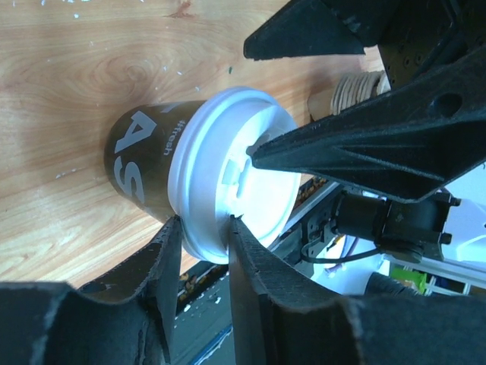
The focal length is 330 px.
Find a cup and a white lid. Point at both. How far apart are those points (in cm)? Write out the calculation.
Cup: pixel (182, 144), depth ≈ 13.8 cm
White lid: pixel (219, 188), depth ≈ 13.8 cm
Difference across the image ≈ 2.4 cm
Depth difference = 13.8 - 13.8 = 0.0 cm
Distance = √(difference across the image² + depth difference²) = √(2.4² + 0.0²) = 2.4 cm
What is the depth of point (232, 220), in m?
0.138
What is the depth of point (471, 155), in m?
0.119
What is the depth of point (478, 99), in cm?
9.5
